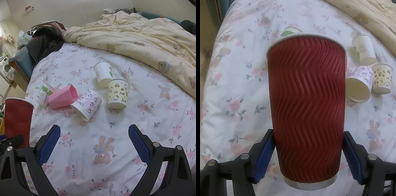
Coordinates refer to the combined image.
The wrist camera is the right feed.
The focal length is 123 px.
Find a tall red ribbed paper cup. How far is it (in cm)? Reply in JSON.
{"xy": [306, 102], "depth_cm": 8.5}
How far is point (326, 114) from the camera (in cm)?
8.9
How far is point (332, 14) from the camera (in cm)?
41.7
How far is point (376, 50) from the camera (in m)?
0.37
